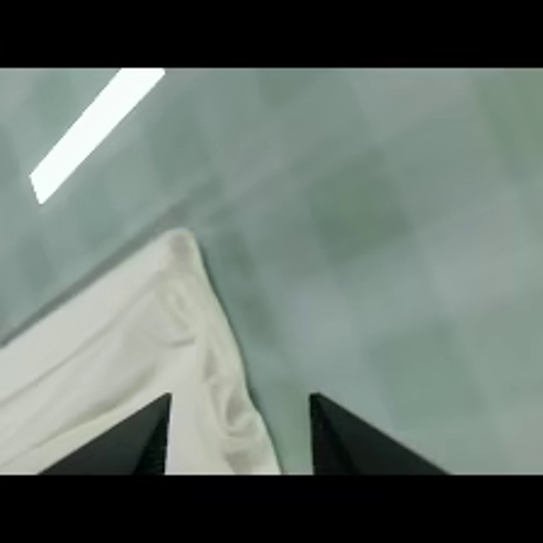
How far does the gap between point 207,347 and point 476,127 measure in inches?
6.91

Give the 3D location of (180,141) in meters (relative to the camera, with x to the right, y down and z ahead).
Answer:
(-0.031, -0.090, 0.314)

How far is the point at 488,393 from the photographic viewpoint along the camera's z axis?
0.23 m

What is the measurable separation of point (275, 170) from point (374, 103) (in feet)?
0.19

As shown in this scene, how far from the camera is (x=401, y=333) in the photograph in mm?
248

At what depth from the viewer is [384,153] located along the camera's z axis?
0.789 ft

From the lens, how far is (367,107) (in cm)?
24.3

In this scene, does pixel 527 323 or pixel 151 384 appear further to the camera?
pixel 151 384

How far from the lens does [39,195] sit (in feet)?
1.29

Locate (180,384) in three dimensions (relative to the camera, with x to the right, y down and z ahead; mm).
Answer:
(-33, 49, 332)

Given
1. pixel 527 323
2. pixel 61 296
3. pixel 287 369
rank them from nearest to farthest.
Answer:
pixel 527 323 → pixel 287 369 → pixel 61 296

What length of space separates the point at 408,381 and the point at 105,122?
23.2 cm

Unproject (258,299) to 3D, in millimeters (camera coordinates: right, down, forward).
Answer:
(12, -1, 296)

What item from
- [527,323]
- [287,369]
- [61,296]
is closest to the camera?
[527,323]

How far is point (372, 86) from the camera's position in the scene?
0.24 metres

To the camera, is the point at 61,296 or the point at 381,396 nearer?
the point at 381,396

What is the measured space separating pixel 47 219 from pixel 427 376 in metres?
0.29

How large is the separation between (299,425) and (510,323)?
0.12 m

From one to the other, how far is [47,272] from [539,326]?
1.083 feet

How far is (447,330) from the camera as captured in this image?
9.23 inches

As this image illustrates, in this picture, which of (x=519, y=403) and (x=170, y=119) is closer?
(x=519, y=403)

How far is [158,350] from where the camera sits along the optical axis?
33.9 centimetres

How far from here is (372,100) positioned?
0.24 metres
